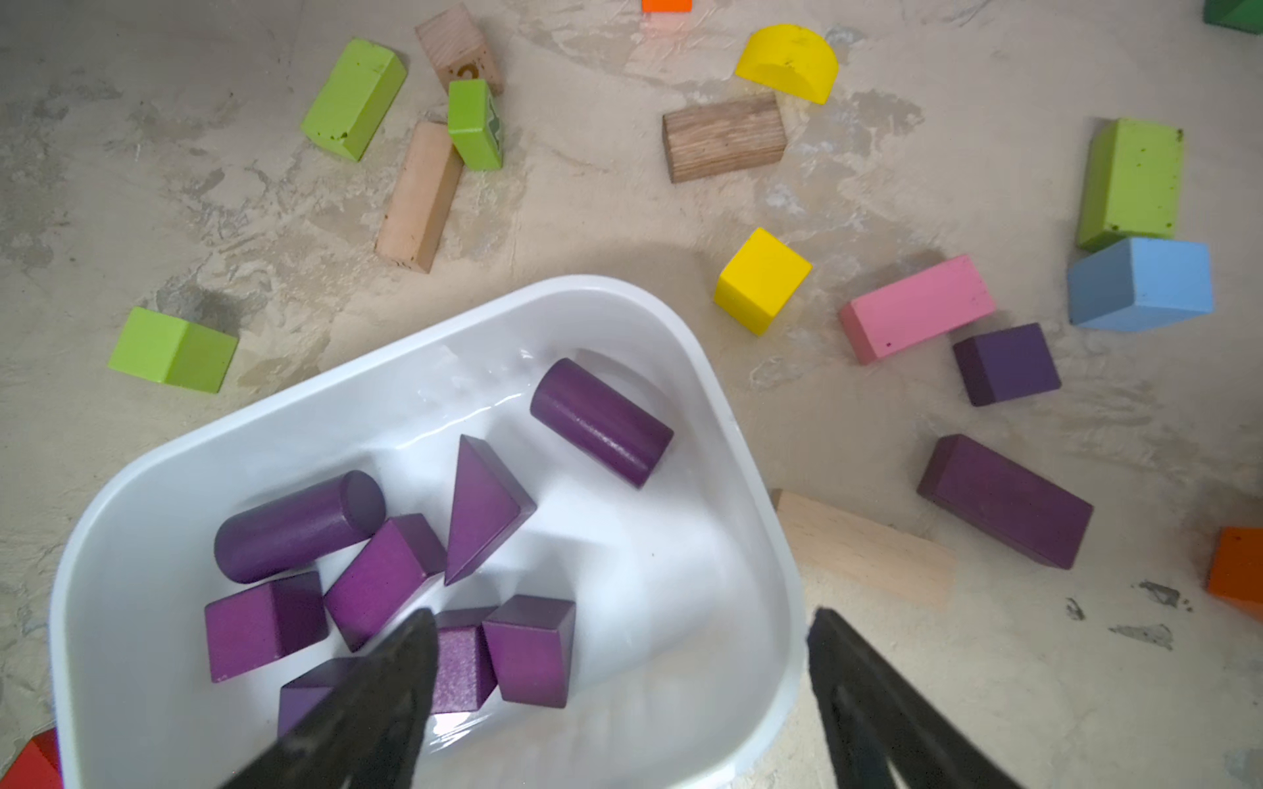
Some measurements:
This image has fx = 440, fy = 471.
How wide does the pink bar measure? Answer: 2.9 cm
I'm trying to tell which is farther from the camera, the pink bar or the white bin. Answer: the pink bar
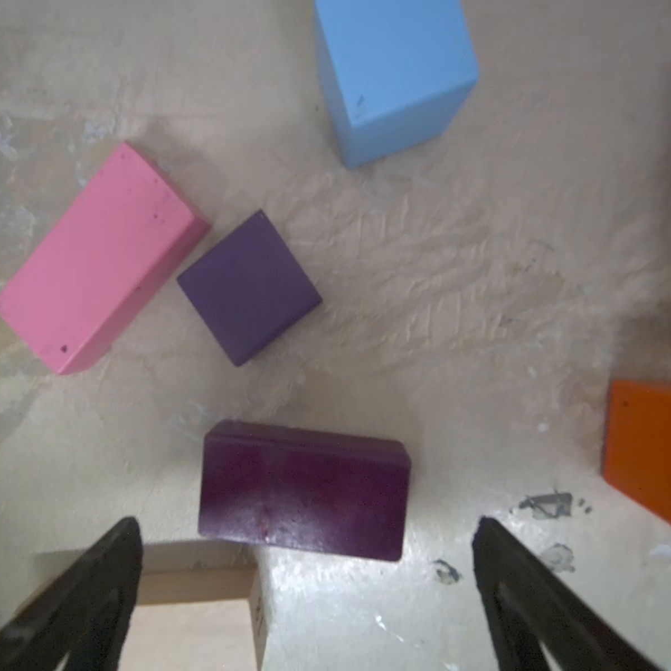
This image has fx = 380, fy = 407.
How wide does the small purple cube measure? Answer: 3.1 cm
